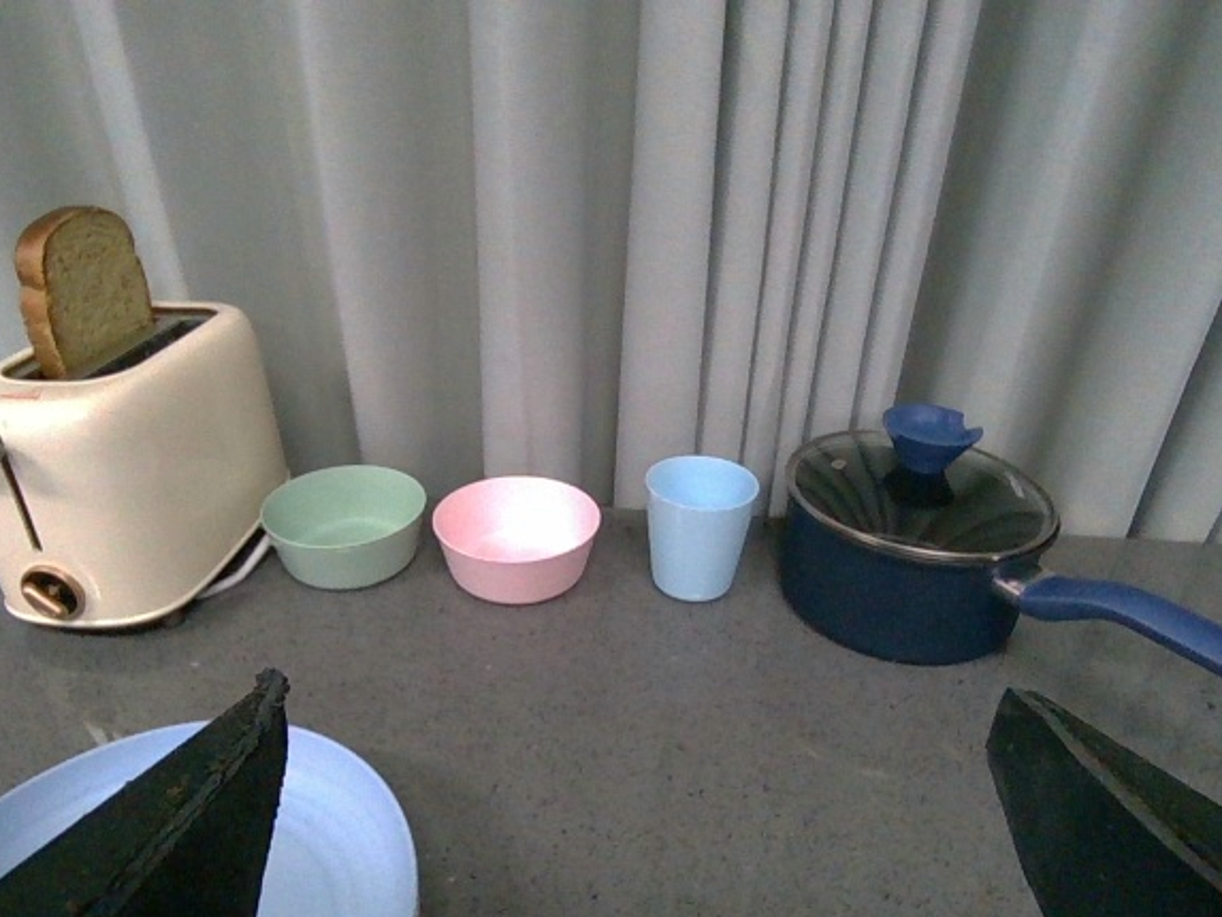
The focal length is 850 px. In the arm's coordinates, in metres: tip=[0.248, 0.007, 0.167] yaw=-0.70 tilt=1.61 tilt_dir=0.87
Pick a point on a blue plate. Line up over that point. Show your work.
Blue plate: pixel (306, 864)
Going straight down, the gripper lands: below the image
Error right in the image ≈ -0.131 m
Error up in the image ≈ 0.187 m
Image right, in the arm's axes = (cos(yaw), sin(yaw)) = (cos(-0.70), sin(-0.70)) = (0.765, -0.644)
Image up, in the arm's axes = (-sin(yaw), cos(yaw)) = (0.644, 0.765)
Move = error right × image right + error up × image up = -0.131 × (0.765, -0.644) + 0.187 × (0.644, 0.765) = (0.020, 0.227) m
Goal = tip + move = (0.248, 0.007) + (0.020, 0.227) = (0.268, 0.234) m
Distance to move = √(0.020² + 0.227²) = 0.228 m
Lined up to begin with (within 0.02 m)? 0.228 ≥ 0.02, so no
